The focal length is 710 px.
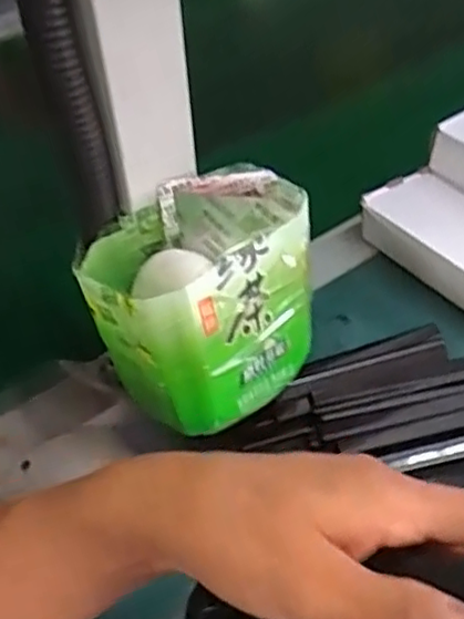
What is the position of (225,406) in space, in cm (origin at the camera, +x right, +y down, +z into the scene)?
(-0.3, 4.9, 34.9)

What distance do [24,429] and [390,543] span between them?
26.7cm

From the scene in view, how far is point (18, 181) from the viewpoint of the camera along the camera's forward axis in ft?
3.38

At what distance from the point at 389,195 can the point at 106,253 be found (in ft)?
0.82

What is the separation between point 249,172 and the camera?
1.178 ft

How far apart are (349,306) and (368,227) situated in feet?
0.24

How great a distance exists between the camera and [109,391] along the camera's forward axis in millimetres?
436

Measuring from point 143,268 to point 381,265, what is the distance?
0.21 m

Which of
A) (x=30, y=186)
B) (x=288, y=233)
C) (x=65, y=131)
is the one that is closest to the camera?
(x=288, y=233)

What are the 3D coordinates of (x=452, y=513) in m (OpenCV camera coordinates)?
(0.070, 0.065, 0.222)

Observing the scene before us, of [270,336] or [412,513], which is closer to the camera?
[412,513]

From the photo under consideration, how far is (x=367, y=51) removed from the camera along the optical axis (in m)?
1.01

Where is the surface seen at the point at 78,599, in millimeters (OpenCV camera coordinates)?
(-57, 106, 249)

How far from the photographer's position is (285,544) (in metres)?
0.21

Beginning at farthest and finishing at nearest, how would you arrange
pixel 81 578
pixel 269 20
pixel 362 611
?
pixel 269 20 → pixel 81 578 → pixel 362 611

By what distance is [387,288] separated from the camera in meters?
0.51

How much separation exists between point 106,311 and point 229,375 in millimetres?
66

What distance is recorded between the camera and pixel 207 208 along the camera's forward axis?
13.42 inches

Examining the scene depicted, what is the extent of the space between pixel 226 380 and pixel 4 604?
143 mm

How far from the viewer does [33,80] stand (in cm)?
83.6

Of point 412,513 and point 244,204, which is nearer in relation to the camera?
point 412,513

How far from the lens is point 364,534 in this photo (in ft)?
0.72

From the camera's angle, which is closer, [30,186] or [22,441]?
[22,441]
